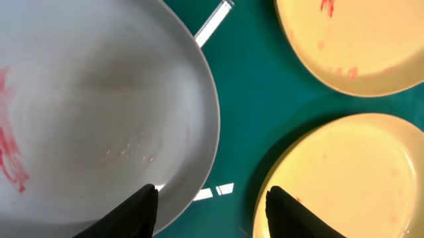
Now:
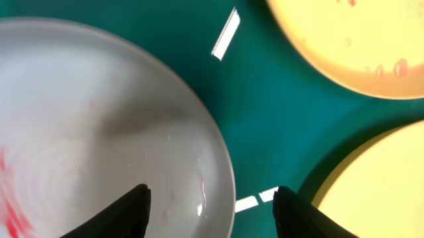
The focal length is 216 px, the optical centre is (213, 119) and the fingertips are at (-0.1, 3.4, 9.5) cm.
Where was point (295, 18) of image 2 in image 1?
[289, 13]
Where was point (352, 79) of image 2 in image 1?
[320, 72]
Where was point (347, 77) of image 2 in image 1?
[316, 70]
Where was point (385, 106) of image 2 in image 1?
[337, 101]
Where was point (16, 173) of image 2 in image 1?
[16, 97]
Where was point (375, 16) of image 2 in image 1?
[343, 30]
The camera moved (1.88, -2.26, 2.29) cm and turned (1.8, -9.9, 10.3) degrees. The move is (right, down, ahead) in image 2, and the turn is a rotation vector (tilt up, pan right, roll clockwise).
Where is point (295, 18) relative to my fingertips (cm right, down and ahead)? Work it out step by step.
Same point in image 1: (289, 13)
Lens distortion: small
With the camera's turn undone = (289, 13) rotated by (-1.8, 9.9, -10.3) degrees = (311, -2)
Disparity in y = -2 - 18 = -20 px
Pixels from centre = -2 - 119 = -121 px
Depth = (focal length * move down - pixels from centre * move ahead) / disparity = (216 * (-2.26) - (-121) * 2.29) / (-20) = (-488.16 - (-277.09)) / (-20) = -211.07 / (-20) = 10.6 cm
Right of the camera ≈ 4.1 cm
Down from the camera ≈ -5.1 cm
Offset = (right, down, depth) - fingertips = (4.1, -5.1, 10.6) - (-0.1, 3.4, 9.5) = (4.2, -8.5, 1.1) cm
Would closing now pinch that exact spot? no
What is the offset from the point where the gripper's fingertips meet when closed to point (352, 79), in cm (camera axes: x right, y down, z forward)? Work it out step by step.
Same point in image 1: (320, 72)
Lens distortion: small
With the camera's turn undone = (320, 72) rotated by (-1.8, 9.9, -10.3) degrees = (359, 51)
Disparity in y = 51 - 79 = -28 px
Pixels from centre = 51 - 119 = -68 px
Depth = (focal length * move down - pixels from centre * move ahead) / disparity = (216 * (-2.26) - (-68) * 2.29) / (-28) = (-488.16 - (-155.72)) / (-28) = -332.44 / (-28) = 11.9 cm
Right of the camera ≈ 7.8 cm
Down from the camera ≈ -2.3 cm
Offset = (right, down, depth) - fingertips = (7.8, -2.3, 11.9) - (-0.1, 3.4, 9.5) = (7.9, -5.7, 2.4) cm
Would closing now pinch that exact spot? no
